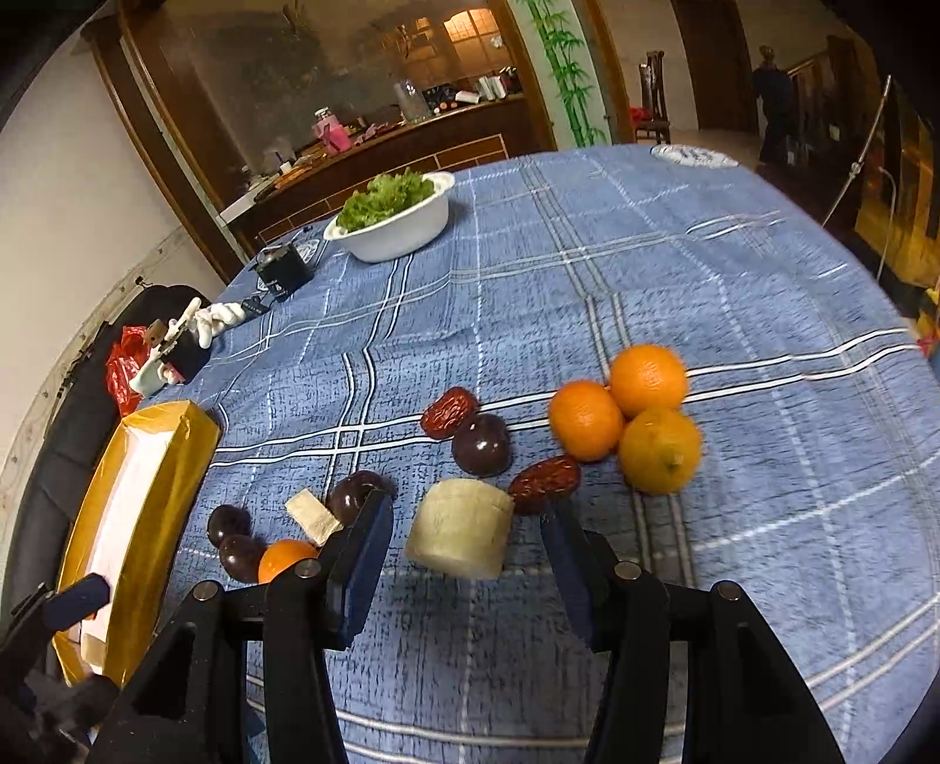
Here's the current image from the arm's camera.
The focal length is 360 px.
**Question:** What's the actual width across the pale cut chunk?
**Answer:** ~34 millimetres

